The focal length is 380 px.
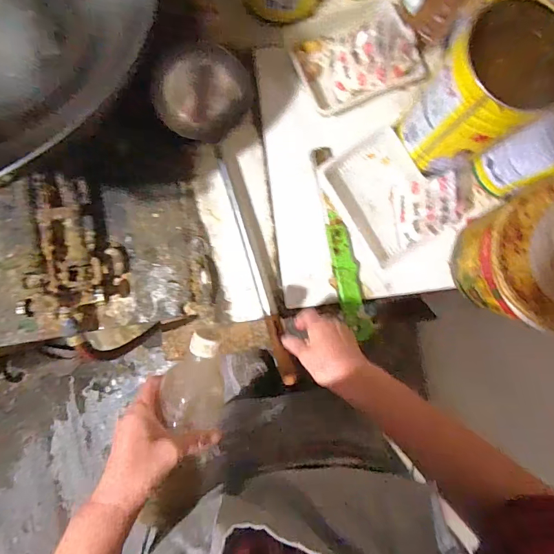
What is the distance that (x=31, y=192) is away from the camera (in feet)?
1.798

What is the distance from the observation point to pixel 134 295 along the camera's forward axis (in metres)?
0.578

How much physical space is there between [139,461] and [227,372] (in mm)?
824

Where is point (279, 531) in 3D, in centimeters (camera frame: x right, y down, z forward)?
(0.2, 15.8, 24.0)

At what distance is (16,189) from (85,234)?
0.394 feet

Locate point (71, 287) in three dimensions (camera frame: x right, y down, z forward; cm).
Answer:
(-28.0, 1.4, 54.5)

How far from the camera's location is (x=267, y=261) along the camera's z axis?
586 millimetres

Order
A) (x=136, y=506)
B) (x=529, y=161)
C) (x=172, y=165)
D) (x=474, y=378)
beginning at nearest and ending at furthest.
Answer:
1. (x=136, y=506)
2. (x=529, y=161)
3. (x=172, y=165)
4. (x=474, y=378)

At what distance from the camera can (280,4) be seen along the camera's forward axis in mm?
561

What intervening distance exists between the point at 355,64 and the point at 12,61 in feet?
1.471

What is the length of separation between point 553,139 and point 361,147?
0.254 m

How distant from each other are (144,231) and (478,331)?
2.118 feet

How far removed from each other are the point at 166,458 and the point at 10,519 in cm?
115.1

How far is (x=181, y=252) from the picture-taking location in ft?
1.910

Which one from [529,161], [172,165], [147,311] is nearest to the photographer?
[529,161]

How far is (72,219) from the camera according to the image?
1.821 feet

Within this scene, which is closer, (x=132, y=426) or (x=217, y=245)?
(x=132, y=426)

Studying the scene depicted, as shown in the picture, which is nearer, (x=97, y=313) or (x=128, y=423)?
(x=128, y=423)

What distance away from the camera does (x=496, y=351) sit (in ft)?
2.288

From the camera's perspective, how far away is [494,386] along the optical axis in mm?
703

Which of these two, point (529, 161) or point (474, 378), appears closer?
point (529, 161)

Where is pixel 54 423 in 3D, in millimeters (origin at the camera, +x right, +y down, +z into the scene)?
(-653, 433, 1187)

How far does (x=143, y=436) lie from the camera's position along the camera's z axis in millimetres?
378
